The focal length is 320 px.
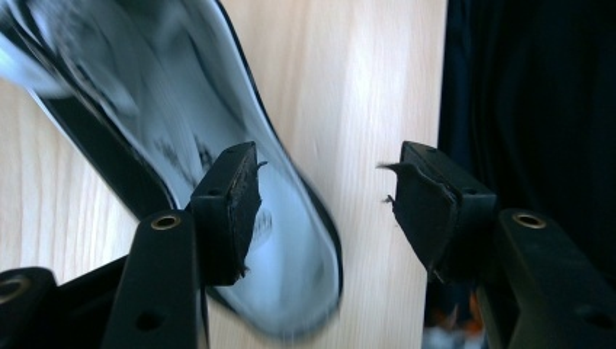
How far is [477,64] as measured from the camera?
226mm

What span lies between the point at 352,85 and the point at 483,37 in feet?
0.399

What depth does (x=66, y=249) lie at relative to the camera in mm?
163

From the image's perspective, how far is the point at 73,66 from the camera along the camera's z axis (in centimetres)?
16.3

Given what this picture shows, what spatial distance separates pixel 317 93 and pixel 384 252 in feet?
0.321

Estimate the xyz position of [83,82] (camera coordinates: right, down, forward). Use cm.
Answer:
(-11.8, -4.9, 16.4)

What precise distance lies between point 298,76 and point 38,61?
137mm

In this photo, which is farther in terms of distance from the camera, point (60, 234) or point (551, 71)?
point (551, 71)

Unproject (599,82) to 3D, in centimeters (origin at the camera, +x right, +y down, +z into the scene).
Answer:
(18.7, -6.0, 20.2)

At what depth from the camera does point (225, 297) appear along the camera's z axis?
169mm

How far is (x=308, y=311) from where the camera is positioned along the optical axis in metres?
0.173

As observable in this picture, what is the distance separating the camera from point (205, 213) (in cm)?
7.6

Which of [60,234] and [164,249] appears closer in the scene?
[164,249]

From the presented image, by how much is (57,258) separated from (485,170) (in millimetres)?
263

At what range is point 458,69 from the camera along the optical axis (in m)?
0.224

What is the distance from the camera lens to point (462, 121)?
0.719ft

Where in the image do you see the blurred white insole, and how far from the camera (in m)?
(189,115), 0.171 m
